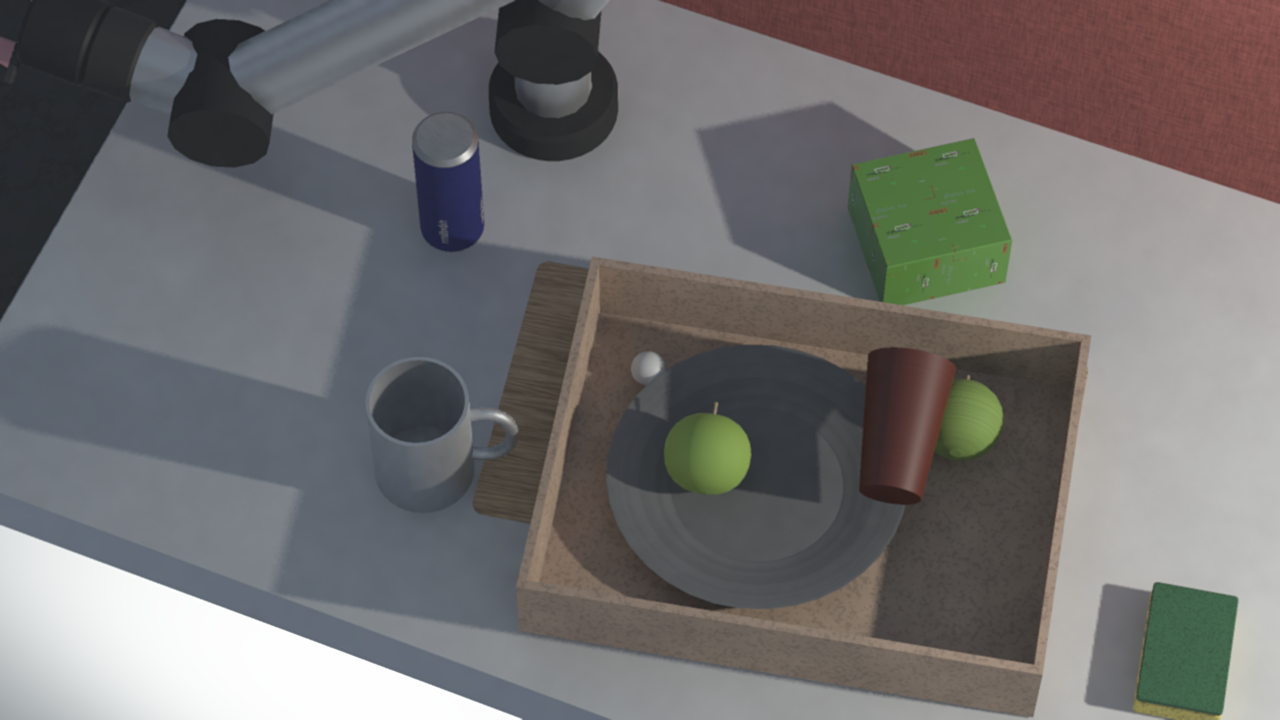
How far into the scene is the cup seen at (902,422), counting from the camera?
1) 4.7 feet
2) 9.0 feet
2
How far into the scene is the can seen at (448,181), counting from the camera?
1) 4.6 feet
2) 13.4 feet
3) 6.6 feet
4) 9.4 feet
4
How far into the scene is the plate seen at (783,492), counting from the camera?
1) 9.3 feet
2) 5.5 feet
1
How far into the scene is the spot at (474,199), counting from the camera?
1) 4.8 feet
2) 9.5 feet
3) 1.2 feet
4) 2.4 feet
2
